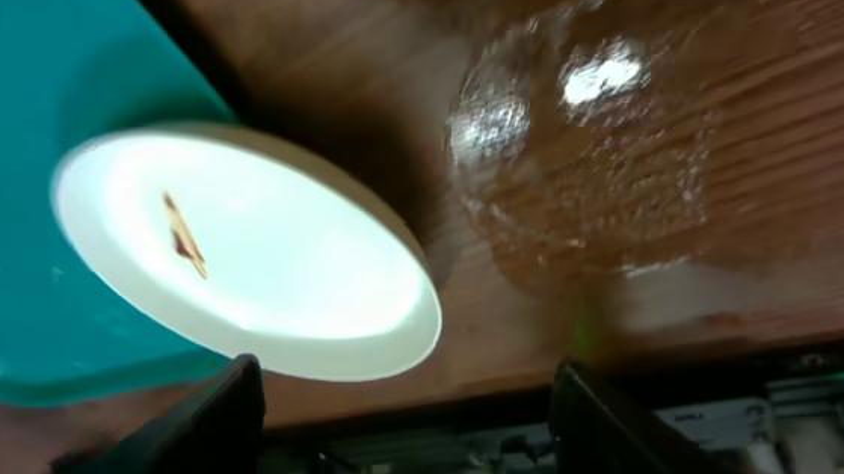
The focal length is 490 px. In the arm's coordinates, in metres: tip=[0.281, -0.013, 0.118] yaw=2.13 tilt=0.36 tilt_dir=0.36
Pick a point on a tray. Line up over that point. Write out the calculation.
Tray: pixel (17, 130)
Spot straight below the gripper: (431, 61)
Gap right in the picture ≈ -0.191 m
Gap up in the picture ≈ -0.042 m
Picture right, in the arm's axes = (cos(yaw), sin(yaw)) = (cos(2.13), sin(2.13)) = (-0.531, 0.848)
Picture up, in the arm's axes = (-sin(yaw), cos(yaw)) = (-0.848, -0.531)
Move = gap right · picture right + gap up · picture up = -0.191 · (-0.531, 0.848) + (-0.042) · (-0.848, -0.531) = (0.137, -0.140) m
New position = tip + move = (0.281, -0.013) + (0.137, -0.140) = (0.418, -0.153) m
Distance to move = √(0.137² + (-0.140)²) = 0.196 m
Lined up to begin with (within 0.02 m)? 0.196 ≥ 0.02, so no
